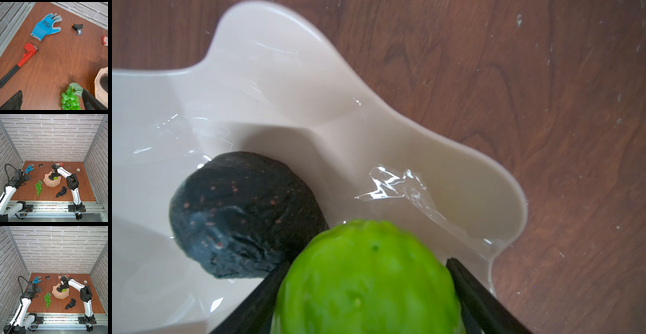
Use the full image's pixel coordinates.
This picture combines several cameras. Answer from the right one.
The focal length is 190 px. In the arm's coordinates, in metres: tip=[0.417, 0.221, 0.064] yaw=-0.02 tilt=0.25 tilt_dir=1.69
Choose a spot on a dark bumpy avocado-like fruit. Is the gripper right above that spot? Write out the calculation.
Dark bumpy avocado-like fruit: pixel (242, 214)
Spot straight below the gripper: (375, 219)
Gap right in the picture ≈ -0.057 m
Gap up in the picture ≈ 0.033 m
Picture right, in the arm's axes = (cos(yaw), sin(yaw)) = (cos(-0.02), sin(-0.02)) = (1.000, -0.020)
Picture up, in the arm's axes = (-sin(yaw), cos(yaw)) = (0.020, 1.000)
Move = gap right · picture right + gap up · picture up = -0.057 · (1.000, -0.020) + 0.033 · (0.020, 1.000) = (-0.056, 0.034) m
New position = tip + move = (0.417, 0.221) + (-0.056, 0.034) = (0.361, 0.255) m
Distance to move = √((-0.056)² + 0.034²) = 0.066 m
Lined up (within 0.02 m)? 0.066 ≥ 0.02, so no
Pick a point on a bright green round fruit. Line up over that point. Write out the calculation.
Bright green round fruit: pixel (366, 288)
Spot straight below the gripper: (375, 219)
Gap right in the picture ≈ -0.001 m
Gap up in the picture ≈ 0.019 m, after correcting for the viewing angle (in raw pixels, the point is below the landing spot)
Picture right, in the arm's axes = (cos(yaw), sin(yaw)) = (cos(-0.02), sin(-0.02)) = (1.000, -0.020)
Picture up, in the arm's axes = (-sin(yaw), cos(yaw)) = (0.020, 1.000)
Move = gap right · picture right + gap up · picture up = -0.001 · (1.000, -0.020) + 0.019 · (0.020, 1.000) = (-0.001, 0.019) m
New position = tip + move = (0.417, 0.221) + (-0.001, 0.019) = (0.416, 0.240) m
Distance to move = √((-0.001)² + 0.019²) = 0.019 m
Lined up already (within 0.02 m)? 0.019 < 0.02, so yes
